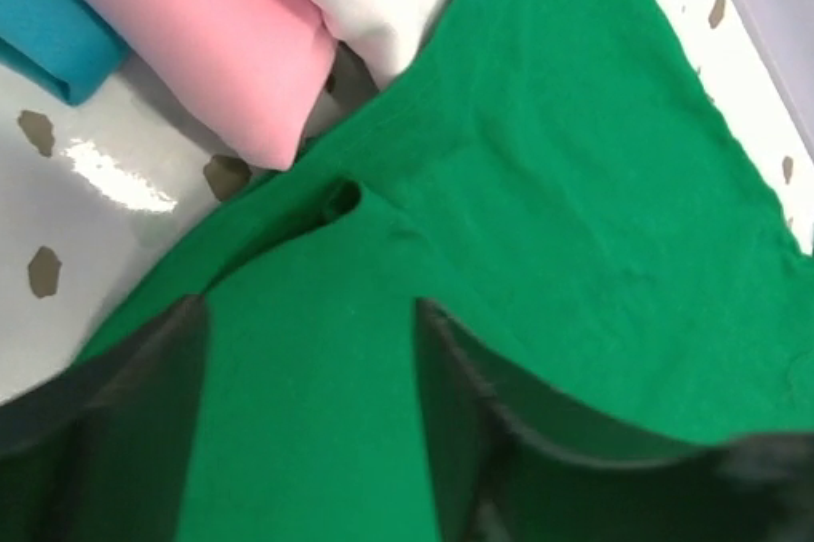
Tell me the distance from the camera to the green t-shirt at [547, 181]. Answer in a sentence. Measured from the camera, the green t-shirt is 26.6 cm away.
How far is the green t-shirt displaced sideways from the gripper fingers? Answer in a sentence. Lining my fingers up with the green t-shirt takes a sideways move of 9.6 cm to the right.
